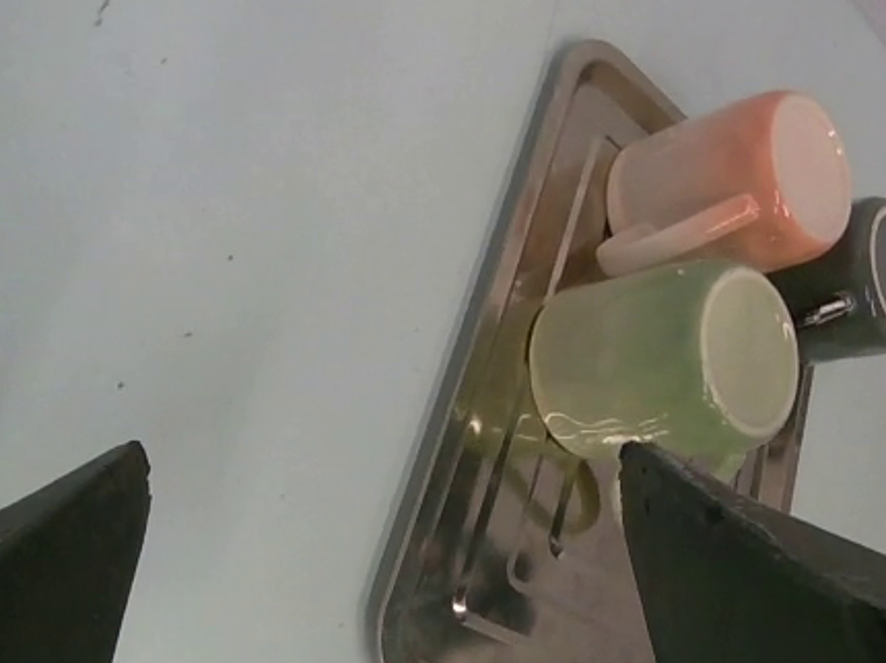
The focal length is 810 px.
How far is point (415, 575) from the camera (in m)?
0.325
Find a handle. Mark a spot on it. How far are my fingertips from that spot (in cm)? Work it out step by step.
Where the fingertips would meet: at (380, 464), depth ≈ 14.9 cm
Handle: at (637, 248), depth ≈ 38.5 cm
Forward = object depth − fingertip depth = 38.5 − 14.9 = 23.6 cm
Right of the fingertips ≈ 12.0 cm
Down from the fingertips ≈ -7.5 cm
Total distance = √(forward² + right² + down²) = √(23.6² + 12.0² + (-7.5)²) = 27.5 cm
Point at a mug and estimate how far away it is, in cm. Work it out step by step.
Pixel: (746, 182)
Opposite edges: (606, 185), (849, 179)
Size in the image = √((849 − 606)² + (185 − 179)²) = 243 px
Real size ≈ 11.7 cm
Depth = focal length × real size ÷ size in the image = 810 × 11.7 ÷ 243 = 39.0 cm
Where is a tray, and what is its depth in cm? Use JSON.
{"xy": [509, 620], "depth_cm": 35.6}
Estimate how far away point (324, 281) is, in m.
0.322
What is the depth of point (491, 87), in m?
0.388
